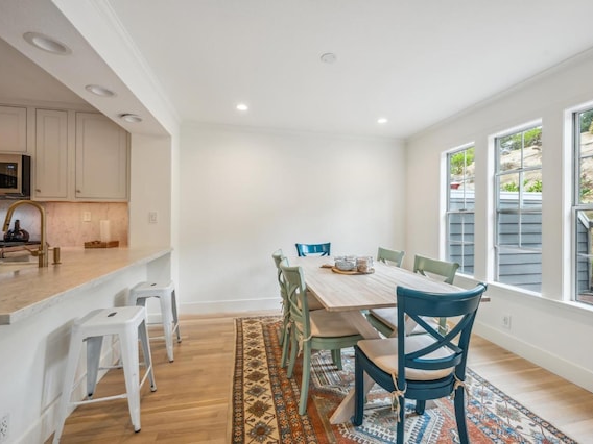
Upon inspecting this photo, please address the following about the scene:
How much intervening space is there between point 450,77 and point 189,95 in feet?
8.26

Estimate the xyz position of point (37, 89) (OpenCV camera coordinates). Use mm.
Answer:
(-2492, -1282, 2786)

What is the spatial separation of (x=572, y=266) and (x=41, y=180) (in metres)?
5.14

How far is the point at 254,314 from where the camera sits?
11.9 ft

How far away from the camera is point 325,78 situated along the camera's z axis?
8.18 ft

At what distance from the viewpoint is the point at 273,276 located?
387 cm

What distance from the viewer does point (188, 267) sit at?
12.0 ft

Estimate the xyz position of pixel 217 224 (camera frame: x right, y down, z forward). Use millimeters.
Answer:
(-1044, 35, 3755)

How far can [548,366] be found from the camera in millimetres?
2214

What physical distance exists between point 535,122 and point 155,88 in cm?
351

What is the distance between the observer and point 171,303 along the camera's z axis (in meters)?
2.79

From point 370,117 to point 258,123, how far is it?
1434 mm

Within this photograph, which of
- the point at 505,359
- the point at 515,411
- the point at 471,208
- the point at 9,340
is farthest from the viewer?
the point at 471,208

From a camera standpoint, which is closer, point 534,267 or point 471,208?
point 534,267

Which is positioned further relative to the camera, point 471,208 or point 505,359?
point 471,208

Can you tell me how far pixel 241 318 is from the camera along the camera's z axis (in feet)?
11.4

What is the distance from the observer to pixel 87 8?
5.03 feet

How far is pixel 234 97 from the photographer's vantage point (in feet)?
9.60

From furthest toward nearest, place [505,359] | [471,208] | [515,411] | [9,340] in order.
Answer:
[471,208], [505,359], [515,411], [9,340]

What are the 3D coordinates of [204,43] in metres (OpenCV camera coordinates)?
(-0.66, -1.29, 2.04)

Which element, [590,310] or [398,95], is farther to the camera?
[398,95]

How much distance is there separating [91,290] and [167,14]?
1970 mm

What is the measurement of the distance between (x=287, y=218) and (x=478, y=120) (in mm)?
2571
